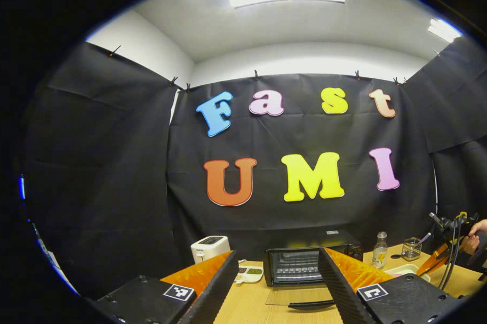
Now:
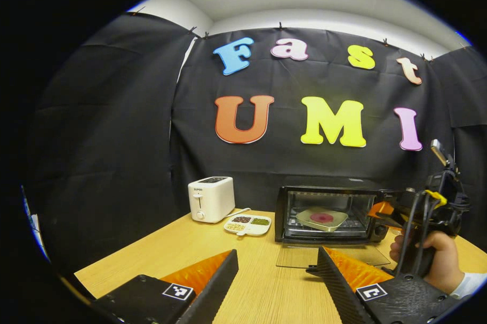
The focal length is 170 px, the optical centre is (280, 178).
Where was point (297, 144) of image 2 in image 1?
[281, 203]
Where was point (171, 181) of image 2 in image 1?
[174, 238]
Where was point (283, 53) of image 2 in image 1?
[260, 109]
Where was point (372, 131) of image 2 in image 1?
[349, 179]
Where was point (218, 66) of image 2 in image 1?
[203, 126]
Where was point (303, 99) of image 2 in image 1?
[282, 159]
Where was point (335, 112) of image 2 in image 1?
[313, 167]
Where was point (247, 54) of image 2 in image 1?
[228, 112]
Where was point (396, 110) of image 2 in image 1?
[371, 153]
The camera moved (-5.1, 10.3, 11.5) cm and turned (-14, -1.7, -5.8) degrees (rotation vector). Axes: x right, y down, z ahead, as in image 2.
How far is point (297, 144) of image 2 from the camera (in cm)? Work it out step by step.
Same point in image 1: (281, 203)
Lens distortion: too large to triangulate
Estimated depth: about 78.4 cm
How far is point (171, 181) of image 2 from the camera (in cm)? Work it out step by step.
Same point in image 1: (174, 238)
Lens distortion: too large to triangulate
Estimated depth: about 77.1 cm
